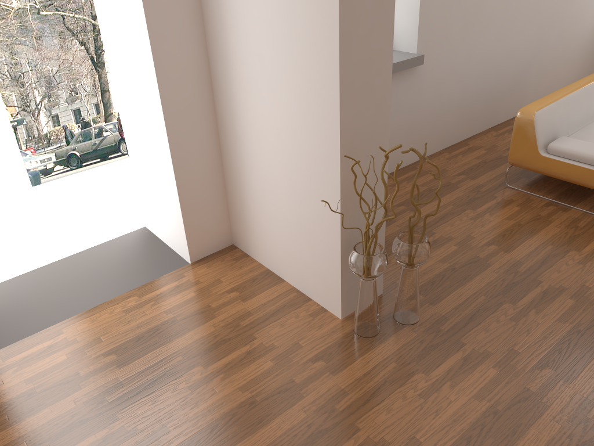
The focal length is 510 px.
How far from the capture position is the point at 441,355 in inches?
106

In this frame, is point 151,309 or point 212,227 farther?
point 212,227

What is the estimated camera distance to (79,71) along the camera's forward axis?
183 inches

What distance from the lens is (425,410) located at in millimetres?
2389

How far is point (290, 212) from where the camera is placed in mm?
2972

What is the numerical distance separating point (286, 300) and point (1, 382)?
158cm

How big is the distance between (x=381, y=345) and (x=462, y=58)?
3.09 m

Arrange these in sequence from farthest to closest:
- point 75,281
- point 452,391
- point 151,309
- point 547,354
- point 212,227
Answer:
point 75,281, point 212,227, point 151,309, point 547,354, point 452,391

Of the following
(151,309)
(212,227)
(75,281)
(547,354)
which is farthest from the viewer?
(75,281)

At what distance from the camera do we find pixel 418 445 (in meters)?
2.23

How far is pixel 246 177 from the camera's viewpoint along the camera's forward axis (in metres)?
3.22

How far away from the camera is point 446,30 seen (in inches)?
173

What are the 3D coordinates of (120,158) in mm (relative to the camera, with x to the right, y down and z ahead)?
(-1781, -652, 5187)

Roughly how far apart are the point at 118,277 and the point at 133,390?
162 cm

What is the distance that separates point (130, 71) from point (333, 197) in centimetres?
154

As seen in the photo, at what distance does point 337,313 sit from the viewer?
296cm

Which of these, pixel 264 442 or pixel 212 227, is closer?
pixel 264 442

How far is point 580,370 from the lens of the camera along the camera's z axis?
2547mm

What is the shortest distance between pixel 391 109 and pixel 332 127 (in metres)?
2.06

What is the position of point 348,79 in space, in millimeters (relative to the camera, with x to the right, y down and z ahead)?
(233, -641, 2305)

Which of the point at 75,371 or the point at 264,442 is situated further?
the point at 75,371

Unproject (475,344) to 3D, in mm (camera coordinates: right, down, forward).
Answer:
(949, 646, 2736)

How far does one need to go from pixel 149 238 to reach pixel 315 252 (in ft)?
5.71
